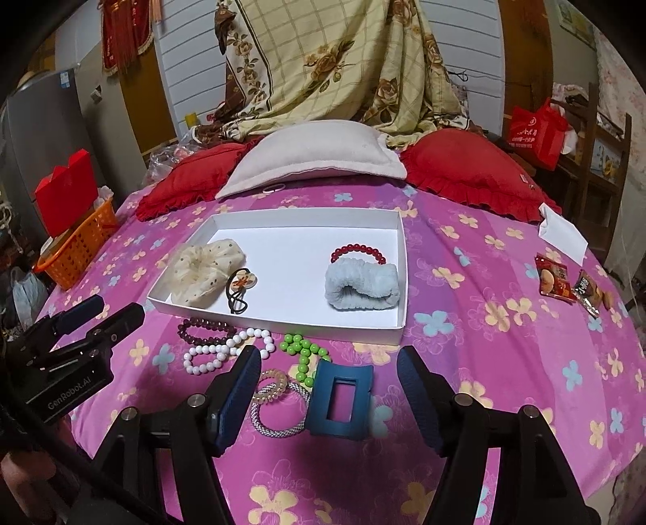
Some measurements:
Is the width of the pale blue scrunchie at (363, 282) above 6.2 inches? Return a boolean. false
hey which is further back, the pale blue scrunchie at (363, 282) or the flower charm the flower charm
The cream scrunchie at (201, 275) or the white tray: which one is nearer the camera? the white tray
